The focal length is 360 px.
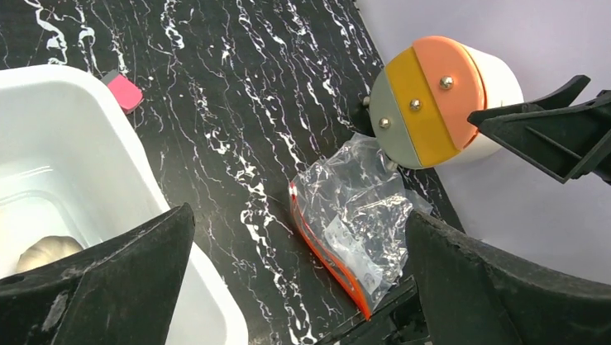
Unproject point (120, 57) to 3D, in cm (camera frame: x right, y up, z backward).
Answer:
(-26.5, 16.5, -50.2)

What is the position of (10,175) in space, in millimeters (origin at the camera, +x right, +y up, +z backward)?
(-314, -3, -372)

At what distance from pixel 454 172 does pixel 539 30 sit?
0.348 metres

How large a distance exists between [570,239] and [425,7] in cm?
60.6

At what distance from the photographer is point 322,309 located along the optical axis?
0.543 metres

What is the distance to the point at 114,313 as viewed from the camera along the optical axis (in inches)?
3.42

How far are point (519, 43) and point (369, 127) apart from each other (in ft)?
1.136

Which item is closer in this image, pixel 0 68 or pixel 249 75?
pixel 0 68

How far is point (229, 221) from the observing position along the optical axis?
0.507 metres

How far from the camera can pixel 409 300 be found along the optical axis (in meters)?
0.650

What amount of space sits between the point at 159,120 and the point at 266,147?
17.2cm

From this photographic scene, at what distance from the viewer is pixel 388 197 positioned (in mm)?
720

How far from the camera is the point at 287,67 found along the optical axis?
2.285 feet

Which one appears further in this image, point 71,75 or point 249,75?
point 249,75

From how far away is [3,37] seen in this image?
0.424 m

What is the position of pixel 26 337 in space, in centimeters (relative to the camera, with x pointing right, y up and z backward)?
(-4.8, -2.8, -6.0)

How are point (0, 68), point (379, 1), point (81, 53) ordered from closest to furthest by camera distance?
point (0, 68)
point (81, 53)
point (379, 1)

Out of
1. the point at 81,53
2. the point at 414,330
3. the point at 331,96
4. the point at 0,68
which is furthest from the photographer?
the point at 331,96

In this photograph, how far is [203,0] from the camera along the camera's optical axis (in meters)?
0.636

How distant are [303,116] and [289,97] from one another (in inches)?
1.74

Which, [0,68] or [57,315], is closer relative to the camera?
[57,315]

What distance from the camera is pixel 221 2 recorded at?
0.660m

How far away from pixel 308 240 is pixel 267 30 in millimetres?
421
